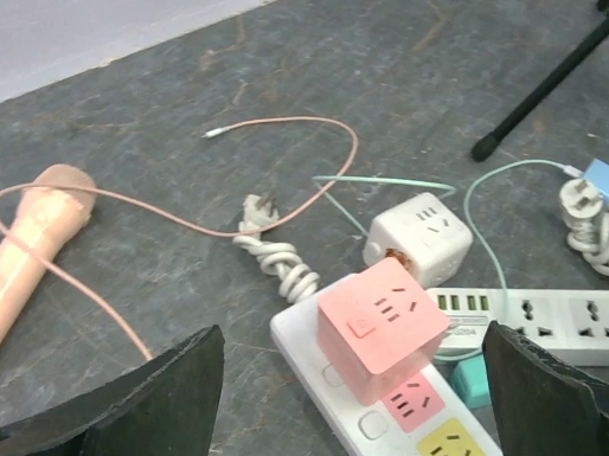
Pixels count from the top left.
1. Pushing the teal plug at x=470, y=386 over toward the pink microphone at x=52, y=213: left or right, camera view?
left
2. Starting above the pink microphone at x=52, y=213, does the gripper need to move right in the image to reach the teal plug at x=470, y=386?
yes
